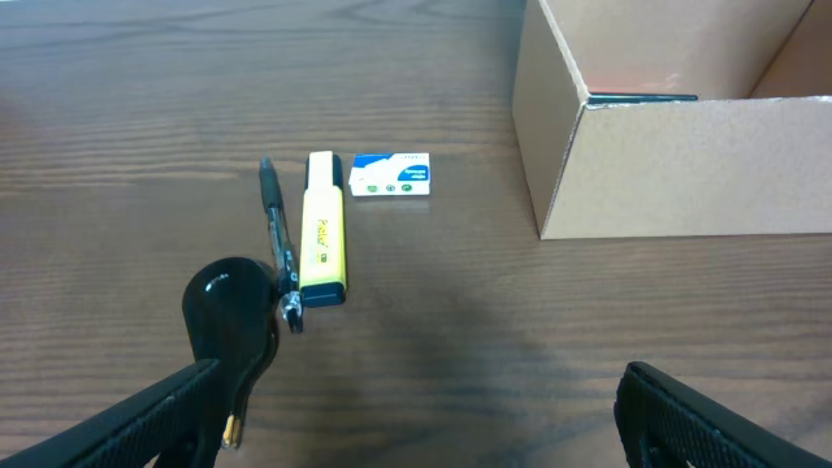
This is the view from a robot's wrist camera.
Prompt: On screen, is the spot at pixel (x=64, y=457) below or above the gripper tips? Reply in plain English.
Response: In the image, the spot at pixel (x=64, y=457) is below the gripper tips.

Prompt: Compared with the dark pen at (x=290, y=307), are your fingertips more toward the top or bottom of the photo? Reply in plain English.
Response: The fingertips are nearer the bottom of the photo than the dark pen at (x=290, y=307).

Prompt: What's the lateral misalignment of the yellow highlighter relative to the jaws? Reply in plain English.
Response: 5.7 centimeters left, more or less.

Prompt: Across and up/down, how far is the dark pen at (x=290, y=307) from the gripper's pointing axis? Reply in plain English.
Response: You'd move 6.8 centimeters left and 6.2 centimeters down.

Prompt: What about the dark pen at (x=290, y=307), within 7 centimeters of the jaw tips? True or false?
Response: False

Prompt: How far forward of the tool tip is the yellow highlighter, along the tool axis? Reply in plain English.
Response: Roughly 15.2 centimeters.

